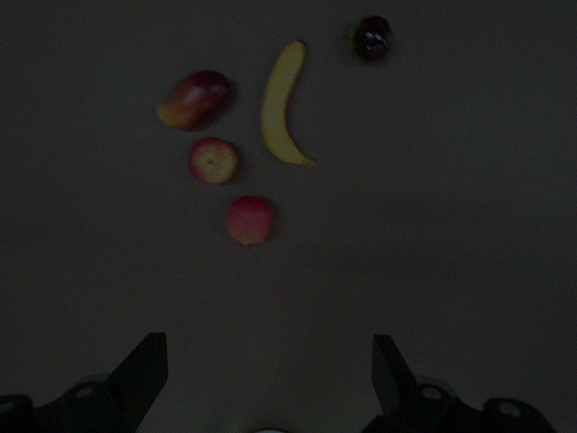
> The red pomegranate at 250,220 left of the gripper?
Yes.
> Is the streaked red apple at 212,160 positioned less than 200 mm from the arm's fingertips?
No.
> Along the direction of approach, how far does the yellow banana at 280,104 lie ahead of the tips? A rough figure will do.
About 391 mm.
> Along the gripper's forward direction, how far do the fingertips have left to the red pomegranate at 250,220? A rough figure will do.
About 382 mm.
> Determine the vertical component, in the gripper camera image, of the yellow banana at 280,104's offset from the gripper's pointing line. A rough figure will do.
Up by 207 mm.
